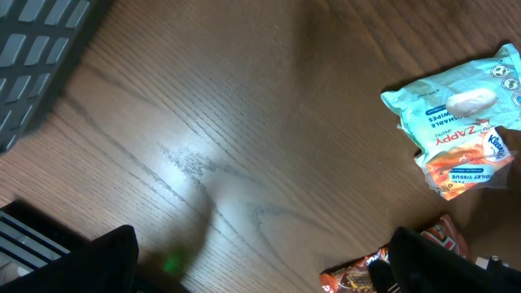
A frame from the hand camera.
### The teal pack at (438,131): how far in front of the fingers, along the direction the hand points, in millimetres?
155 mm

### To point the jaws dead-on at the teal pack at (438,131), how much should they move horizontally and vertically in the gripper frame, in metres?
Right by 0.163 m; down by 0.022 m

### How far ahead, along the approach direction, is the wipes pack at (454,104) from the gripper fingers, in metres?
0.165 m

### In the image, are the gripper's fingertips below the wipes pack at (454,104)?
Yes

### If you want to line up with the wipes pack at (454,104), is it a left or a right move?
Right

